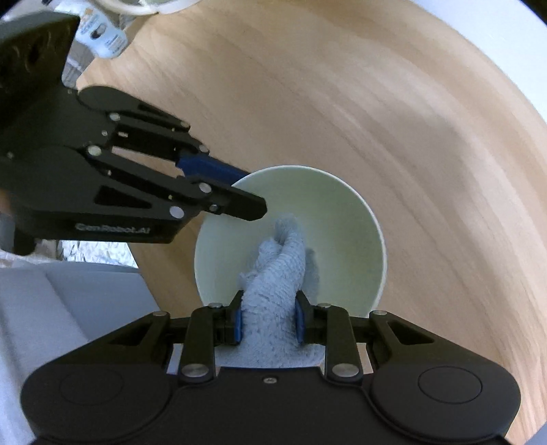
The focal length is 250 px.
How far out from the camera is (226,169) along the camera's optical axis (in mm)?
165

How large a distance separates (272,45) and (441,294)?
0.297 metres

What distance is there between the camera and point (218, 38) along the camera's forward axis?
0.253 meters

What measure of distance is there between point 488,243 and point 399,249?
87mm

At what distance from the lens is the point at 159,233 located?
12.1 centimetres

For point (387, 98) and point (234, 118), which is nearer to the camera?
point (387, 98)

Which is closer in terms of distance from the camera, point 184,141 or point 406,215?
point 184,141

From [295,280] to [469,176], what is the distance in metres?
0.179

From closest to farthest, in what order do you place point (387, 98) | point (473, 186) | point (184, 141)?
point (184, 141) < point (473, 186) < point (387, 98)

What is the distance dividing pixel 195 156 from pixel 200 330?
0.112 metres

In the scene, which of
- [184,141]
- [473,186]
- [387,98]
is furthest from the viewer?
[387,98]

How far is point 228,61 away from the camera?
24.3cm

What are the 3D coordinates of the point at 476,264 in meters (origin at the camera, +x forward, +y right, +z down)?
(0.163, 0.169, 0.024)

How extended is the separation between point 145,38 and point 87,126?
364 mm

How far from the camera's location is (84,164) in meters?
0.091

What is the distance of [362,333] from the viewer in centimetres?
8.7

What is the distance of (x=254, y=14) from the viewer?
24.2cm

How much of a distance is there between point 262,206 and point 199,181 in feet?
0.132

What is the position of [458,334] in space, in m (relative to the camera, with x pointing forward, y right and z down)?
(0.161, 0.156, 0.083)

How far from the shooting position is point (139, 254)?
0.826 feet

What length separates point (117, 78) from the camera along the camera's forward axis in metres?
0.306

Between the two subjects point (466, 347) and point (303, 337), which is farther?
point (466, 347)

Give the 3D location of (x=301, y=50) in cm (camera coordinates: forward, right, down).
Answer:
(22.0, 3.1, -19.4)
